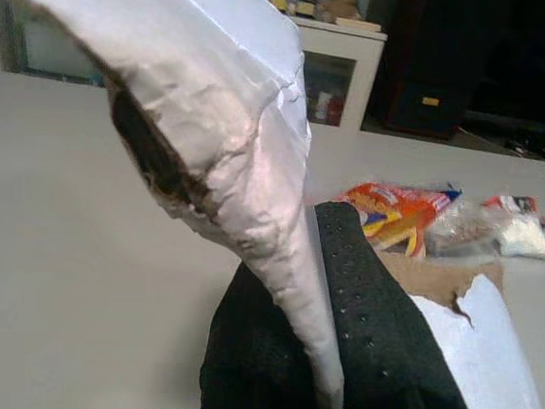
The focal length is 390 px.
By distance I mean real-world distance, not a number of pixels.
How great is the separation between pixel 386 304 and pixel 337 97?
1.17 metres

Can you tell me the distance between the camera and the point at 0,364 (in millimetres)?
208

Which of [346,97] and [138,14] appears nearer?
[138,14]

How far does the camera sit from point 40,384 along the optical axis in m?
0.20

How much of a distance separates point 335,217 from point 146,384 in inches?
7.15

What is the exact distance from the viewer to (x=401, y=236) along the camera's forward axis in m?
0.29

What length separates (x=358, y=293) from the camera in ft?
0.21

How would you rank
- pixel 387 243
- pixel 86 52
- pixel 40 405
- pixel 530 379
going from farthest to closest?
pixel 387 243 > pixel 40 405 > pixel 530 379 > pixel 86 52

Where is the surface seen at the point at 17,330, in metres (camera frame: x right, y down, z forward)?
(-0.152, 0.075, 0.228)

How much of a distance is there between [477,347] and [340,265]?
0.08 meters

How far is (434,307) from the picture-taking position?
121 millimetres

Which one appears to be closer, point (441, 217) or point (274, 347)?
point (274, 347)

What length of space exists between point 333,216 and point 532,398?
4.01 inches

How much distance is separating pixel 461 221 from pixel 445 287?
27.3 cm

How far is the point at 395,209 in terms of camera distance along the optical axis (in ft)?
1.04

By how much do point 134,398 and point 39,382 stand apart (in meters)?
0.05

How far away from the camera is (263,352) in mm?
60

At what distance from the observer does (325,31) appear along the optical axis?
1.02 m

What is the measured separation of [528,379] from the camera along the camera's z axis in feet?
0.42

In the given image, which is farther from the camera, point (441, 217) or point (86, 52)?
point (441, 217)

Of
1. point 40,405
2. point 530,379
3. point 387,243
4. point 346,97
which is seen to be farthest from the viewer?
point 346,97

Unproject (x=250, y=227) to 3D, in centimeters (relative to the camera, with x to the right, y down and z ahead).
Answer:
(-0.3, 0.3, 5.8)

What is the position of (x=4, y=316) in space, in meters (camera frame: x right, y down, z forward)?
(-0.165, 0.069, 0.235)
